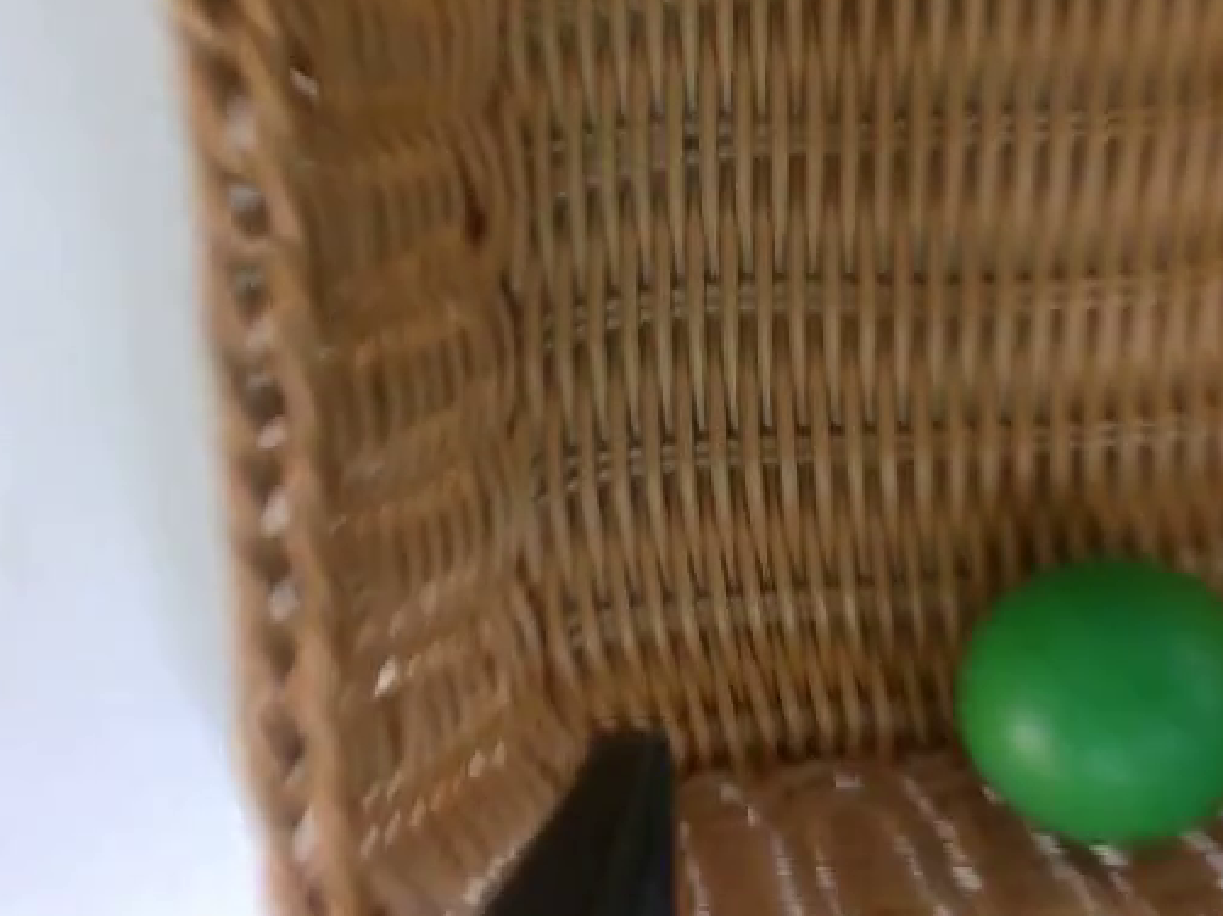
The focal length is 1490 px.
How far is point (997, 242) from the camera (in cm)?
23.5
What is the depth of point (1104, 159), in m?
0.232
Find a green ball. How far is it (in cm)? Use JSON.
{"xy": [1109, 700], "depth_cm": 20.5}
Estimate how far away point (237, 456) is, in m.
0.196
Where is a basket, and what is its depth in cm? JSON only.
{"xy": [288, 412], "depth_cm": 19.7}
